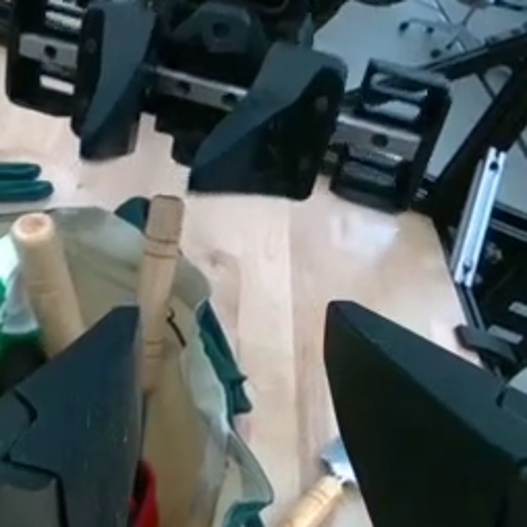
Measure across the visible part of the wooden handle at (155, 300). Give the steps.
Real size ≈ 9.3 cm
Endpoints: (148, 393), (165, 196)
Size in pixels = sqrt((165 - 148)^2 + (393 - 196)^2) = 198 px
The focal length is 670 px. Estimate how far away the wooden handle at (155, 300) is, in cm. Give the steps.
Distance from the camera = focal length * real size / size in pixels = 670 * 9.3 / 198 = 31.5 cm
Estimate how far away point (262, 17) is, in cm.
28.3
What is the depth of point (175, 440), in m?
0.288
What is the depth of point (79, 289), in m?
0.329
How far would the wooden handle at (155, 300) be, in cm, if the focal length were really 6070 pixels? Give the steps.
Distance from the camera = focal length * real size / size in pixels = 6070 * 9.3 / 198 = 285.1 cm
